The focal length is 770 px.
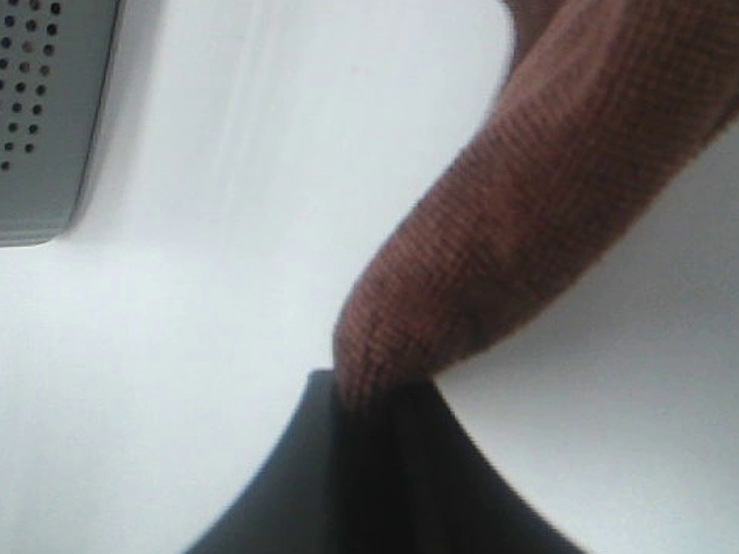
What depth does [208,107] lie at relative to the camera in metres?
0.34

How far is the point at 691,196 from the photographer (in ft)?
0.68

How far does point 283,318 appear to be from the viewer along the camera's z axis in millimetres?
317

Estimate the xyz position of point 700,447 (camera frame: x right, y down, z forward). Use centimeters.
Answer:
(8.7, 4.5, 21.1)

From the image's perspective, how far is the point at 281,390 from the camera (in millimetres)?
319

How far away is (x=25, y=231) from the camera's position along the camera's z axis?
1.313 feet

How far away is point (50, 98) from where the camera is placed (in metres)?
0.37

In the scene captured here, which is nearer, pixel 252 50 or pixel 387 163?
pixel 387 163

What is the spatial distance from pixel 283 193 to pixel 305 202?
1.3 cm

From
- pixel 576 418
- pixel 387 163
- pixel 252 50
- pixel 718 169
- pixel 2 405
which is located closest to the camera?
pixel 718 169

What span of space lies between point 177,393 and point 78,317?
3.57 inches

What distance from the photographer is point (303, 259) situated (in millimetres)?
306

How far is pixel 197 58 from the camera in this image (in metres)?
0.34

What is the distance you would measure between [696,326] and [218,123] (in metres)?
0.21

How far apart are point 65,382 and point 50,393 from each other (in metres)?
0.02

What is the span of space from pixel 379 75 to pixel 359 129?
21 millimetres

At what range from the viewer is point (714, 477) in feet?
0.69

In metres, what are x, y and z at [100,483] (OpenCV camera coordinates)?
(-0.139, 0.106, 0.411)

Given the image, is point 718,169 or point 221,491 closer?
point 718,169

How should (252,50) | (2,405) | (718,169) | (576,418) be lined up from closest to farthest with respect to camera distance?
(718,169) < (576,418) < (252,50) < (2,405)

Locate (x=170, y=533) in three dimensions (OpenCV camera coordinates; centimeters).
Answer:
(-9.4, 12.0, 37.5)

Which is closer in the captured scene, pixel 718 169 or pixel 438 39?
pixel 718 169

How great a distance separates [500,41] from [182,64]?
0.17 m
